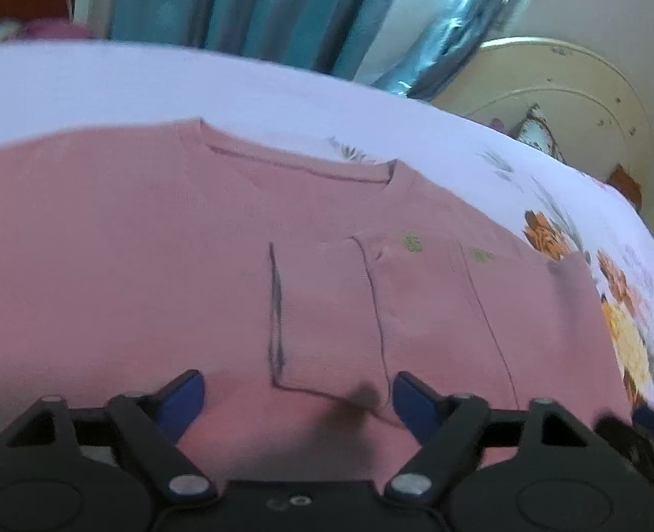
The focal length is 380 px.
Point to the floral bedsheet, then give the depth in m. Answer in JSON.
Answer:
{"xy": [260, 91], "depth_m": 0.312}

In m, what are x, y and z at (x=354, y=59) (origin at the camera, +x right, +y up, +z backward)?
(0.096, 0.662, -1.079)

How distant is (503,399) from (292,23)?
119.9 cm

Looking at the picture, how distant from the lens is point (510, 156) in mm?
453

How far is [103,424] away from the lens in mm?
78

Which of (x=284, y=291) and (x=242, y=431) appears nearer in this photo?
(x=242, y=431)

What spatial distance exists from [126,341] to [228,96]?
0.762 ft

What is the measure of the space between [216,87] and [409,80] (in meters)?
1.058

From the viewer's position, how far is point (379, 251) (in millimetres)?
224

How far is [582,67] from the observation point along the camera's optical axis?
1.167m

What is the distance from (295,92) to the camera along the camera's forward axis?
0.335 metres

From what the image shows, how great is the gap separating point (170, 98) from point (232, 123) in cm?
5.8

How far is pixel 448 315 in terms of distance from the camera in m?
0.213

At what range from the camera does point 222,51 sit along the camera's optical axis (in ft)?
3.411

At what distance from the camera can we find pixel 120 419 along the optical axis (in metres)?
0.076

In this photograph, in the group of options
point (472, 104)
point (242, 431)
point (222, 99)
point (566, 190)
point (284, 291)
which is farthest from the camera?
point (472, 104)

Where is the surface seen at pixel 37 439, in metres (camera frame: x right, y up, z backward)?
(-0.073, -0.043, -0.066)

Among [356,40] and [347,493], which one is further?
[356,40]
